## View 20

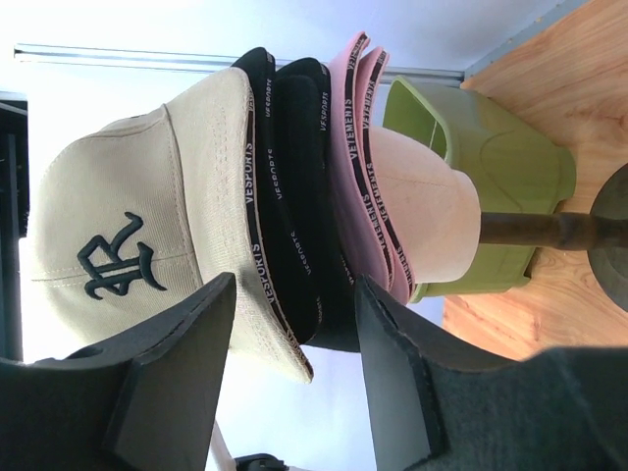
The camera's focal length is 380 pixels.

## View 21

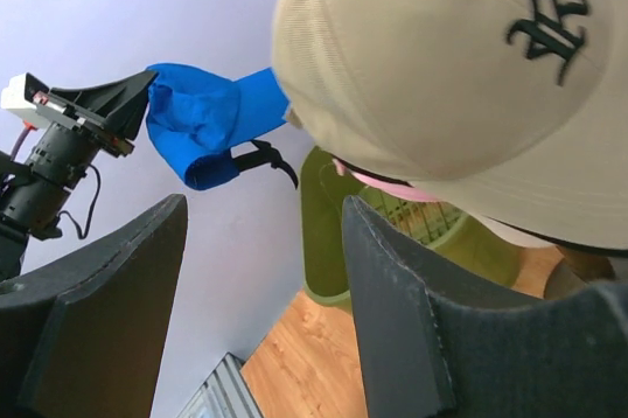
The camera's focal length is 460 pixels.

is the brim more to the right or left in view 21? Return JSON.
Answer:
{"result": "right"}
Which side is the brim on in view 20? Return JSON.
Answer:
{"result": "left"}
